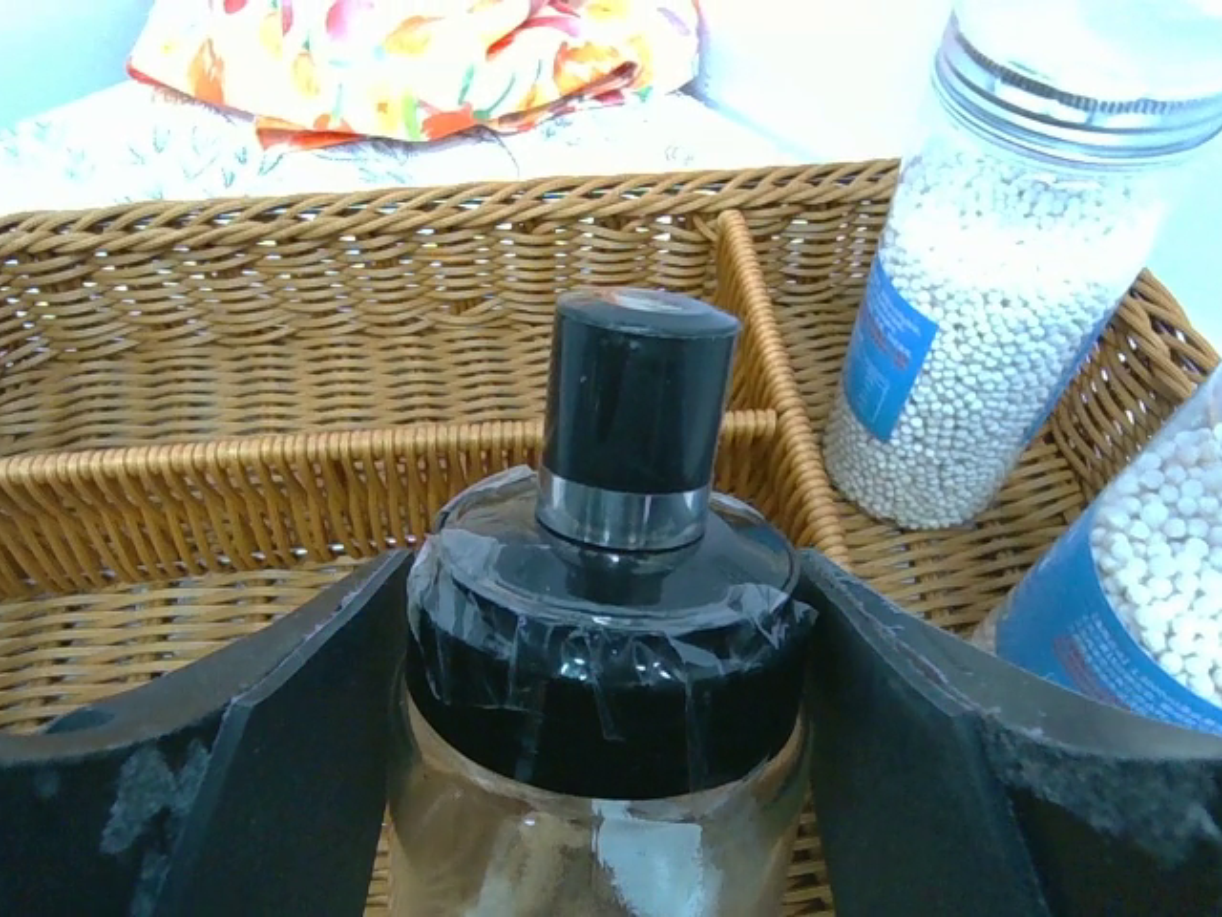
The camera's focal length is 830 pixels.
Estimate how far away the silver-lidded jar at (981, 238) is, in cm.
18.6
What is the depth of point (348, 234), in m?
0.27
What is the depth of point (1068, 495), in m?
0.28
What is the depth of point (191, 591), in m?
0.25
